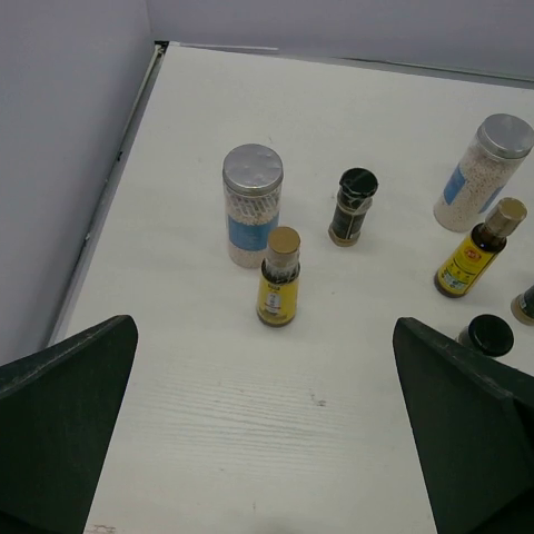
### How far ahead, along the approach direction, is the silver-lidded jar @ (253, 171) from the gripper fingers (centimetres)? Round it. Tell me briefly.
Approximately 25 cm.

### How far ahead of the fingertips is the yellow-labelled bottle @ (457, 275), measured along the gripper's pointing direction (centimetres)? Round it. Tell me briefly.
It's 23 cm.

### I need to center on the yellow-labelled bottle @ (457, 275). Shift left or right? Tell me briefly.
From what I can see, right.

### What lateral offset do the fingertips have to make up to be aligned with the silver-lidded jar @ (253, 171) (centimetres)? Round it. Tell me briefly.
2 cm to the left to line up with the silver-lidded jar @ (253, 171).

